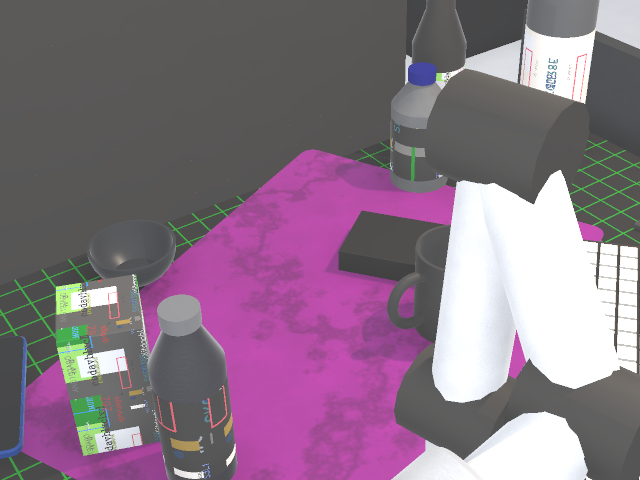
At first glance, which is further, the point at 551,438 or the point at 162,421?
the point at 162,421

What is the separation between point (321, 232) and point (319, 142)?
44.7 centimetres

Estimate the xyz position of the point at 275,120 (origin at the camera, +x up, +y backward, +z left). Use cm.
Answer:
(17.0, -138.8, 6.3)

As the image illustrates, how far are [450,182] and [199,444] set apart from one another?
0.50 m

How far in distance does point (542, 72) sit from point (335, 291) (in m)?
0.36

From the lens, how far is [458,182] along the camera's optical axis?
50.5 centimetres

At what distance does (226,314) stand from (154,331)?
69mm

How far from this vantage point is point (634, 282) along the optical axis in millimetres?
918

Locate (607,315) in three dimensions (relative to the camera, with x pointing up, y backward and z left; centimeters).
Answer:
(-6.8, -88.2, -26.0)

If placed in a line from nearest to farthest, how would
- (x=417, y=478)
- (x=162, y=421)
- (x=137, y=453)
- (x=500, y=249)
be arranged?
(x=417, y=478)
(x=500, y=249)
(x=162, y=421)
(x=137, y=453)

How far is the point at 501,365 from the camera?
543mm

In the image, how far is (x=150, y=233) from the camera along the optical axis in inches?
39.13

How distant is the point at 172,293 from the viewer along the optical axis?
953 millimetres

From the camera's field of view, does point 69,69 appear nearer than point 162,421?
No

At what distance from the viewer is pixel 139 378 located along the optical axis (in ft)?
2.46

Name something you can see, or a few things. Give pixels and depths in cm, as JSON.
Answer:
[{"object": "box", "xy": [106, 363], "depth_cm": 73.5}]

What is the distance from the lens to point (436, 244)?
0.89 meters

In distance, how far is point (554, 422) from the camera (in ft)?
1.53
